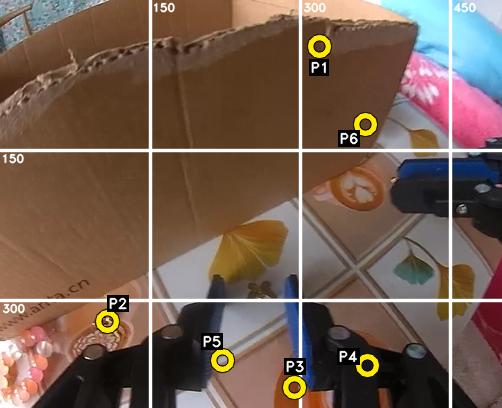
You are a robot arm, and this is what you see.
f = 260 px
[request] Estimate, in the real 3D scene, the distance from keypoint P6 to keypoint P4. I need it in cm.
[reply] 13.3 cm
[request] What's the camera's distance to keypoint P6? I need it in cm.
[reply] 14.4 cm
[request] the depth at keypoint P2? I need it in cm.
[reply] 11.7 cm
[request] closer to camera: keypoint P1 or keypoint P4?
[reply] keypoint P4
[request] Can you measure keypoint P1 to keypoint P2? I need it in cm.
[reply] 16.9 cm
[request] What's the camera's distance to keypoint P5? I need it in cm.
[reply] 10.4 cm
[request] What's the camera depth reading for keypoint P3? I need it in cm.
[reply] 9.8 cm
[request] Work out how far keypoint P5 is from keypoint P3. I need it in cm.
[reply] 3.7 cm
